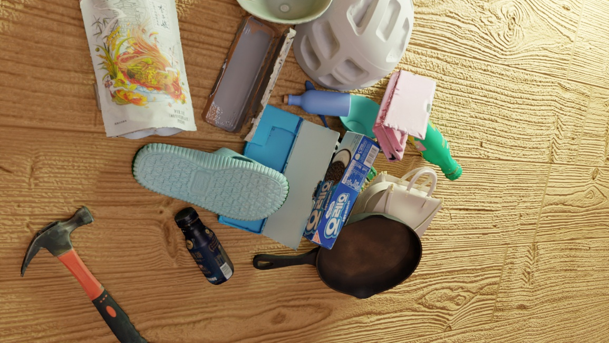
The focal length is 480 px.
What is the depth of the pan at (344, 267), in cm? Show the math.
Edges: (261, 270), (394, 217)
Physical span: about 30.3 cm
Span in pixels = sqrt((394 - 261)^2 + (270 - 217)^2) = 143 px
Distance from the camera = focal length * physical span / span in pixels = 480 * 30.3 / 143 = 101.7 cm
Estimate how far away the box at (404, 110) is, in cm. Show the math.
Edges: (417, 74), (390, 161)
Physical span: about 18.5 cm
Span in pixels = sqrt((417 - 390)^2 + (161 - 74)^2) = 91 px
Distance from the camera = focal length * physical span / span in pixels = 480 * 18.5 / 91 = 97.6 cm
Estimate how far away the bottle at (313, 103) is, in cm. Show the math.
Edges: (284, 98), (350, 105)
Physical span: about 13.1 cm
Span in pixels = sqrt((350 - 284)^2 + (105 - 98)^2) = 66 px
Distance from the camera = focal length * physical span / span in pixels = 480 * 13.1 / 66 = 95.3 cm
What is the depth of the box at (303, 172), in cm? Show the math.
Edges: (298, 116), (253, 233)
Physical span: about 24.3 cm
Span in pixels = sqrt((298 - 253)^2 + (233 - 116)^2) = 125 px
Distance from the camera = focal length * physical span / span in pixels = 480 * 24.3 / 125 = 93.3 cm
